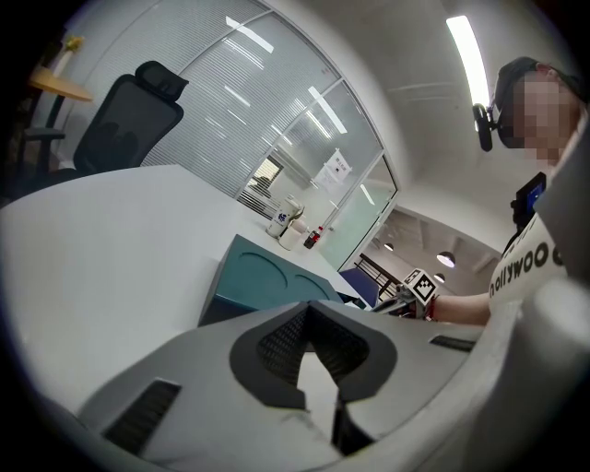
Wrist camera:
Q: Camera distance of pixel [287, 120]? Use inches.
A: It's about 41 in away.
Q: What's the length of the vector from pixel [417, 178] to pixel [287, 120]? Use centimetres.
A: Looks like 280 cm.
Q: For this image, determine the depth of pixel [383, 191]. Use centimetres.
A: It's 212 cm away.
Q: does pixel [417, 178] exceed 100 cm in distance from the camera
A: Yes.
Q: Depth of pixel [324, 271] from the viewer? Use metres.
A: Close to 0.66 m.
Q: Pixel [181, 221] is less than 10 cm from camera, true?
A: No.
